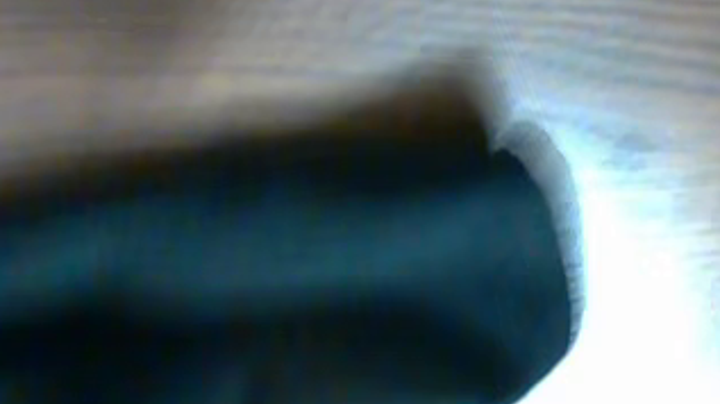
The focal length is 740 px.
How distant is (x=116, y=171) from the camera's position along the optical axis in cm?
13.8

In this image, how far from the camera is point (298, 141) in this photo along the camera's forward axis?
0.141 meters

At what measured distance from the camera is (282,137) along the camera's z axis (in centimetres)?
14.0

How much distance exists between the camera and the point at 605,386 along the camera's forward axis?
178 mm

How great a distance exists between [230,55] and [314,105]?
0.054 ft

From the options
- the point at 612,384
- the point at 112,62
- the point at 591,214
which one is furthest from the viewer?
the point at 612,384

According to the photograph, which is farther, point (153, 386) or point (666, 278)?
point (666, 278)

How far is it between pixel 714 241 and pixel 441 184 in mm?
75

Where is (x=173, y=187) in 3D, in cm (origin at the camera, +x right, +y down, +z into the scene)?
(-3.2, -0.2, 13.9)

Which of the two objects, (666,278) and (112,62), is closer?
(112,62)

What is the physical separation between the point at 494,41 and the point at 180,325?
0.258ft

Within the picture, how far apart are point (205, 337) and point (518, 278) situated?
6.1 centimetres

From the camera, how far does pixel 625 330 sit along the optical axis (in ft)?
0.564

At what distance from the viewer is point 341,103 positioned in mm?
139

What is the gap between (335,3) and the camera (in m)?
0.132

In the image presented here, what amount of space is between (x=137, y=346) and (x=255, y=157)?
0.134 ft

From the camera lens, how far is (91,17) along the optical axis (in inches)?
5.01

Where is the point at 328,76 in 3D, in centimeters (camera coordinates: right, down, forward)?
(-0.5, -2.2, 13.7)

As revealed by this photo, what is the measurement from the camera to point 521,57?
0.141m

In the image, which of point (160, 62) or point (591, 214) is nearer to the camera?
point (160, 62)

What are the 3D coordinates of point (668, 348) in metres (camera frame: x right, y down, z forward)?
(0.079, 0.037, 0.177)

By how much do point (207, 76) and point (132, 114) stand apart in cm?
1.4

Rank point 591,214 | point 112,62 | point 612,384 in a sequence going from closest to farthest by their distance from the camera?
point 112,62 < point 591,214 < point 612,384
